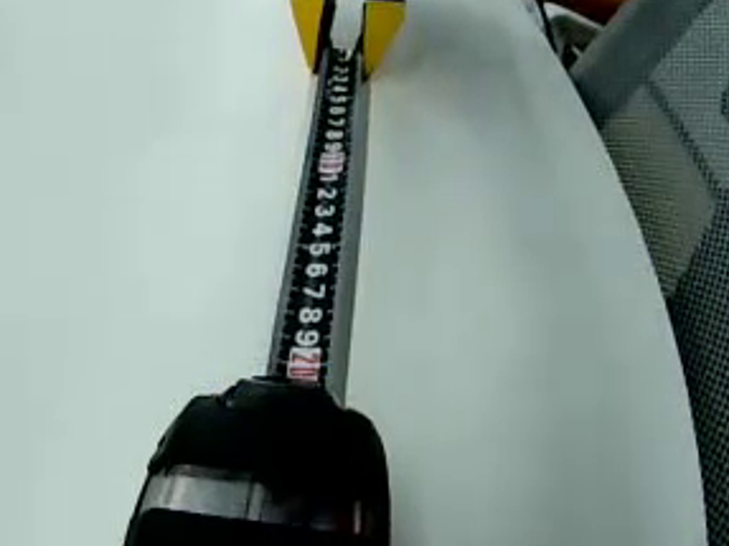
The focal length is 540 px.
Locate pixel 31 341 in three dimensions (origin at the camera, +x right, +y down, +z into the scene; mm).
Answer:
(-125, 24, 173)

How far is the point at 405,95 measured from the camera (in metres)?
0.298

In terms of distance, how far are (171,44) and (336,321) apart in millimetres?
243

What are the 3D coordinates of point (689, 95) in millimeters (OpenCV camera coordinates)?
(193, -105, 259)

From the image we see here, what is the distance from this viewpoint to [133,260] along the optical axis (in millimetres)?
203

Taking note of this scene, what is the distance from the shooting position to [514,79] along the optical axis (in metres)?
0.328

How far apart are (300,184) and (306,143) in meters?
0.036

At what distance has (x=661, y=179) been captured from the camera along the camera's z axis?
27.2cm

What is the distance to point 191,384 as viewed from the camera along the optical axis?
0.173 metres

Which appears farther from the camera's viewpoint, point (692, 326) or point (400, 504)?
point (692, 326)

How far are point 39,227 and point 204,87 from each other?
0.420 ft

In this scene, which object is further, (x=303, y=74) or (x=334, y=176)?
(x=303, y=74)

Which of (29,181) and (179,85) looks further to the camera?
(179,85)

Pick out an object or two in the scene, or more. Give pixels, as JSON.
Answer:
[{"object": "black tape measure case", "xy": [250, 534]}]

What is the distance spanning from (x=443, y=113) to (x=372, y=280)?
0.130m

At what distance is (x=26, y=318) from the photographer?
179 mm

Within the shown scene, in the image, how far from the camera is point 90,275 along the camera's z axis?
196mm

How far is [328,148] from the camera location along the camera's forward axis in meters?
0.247
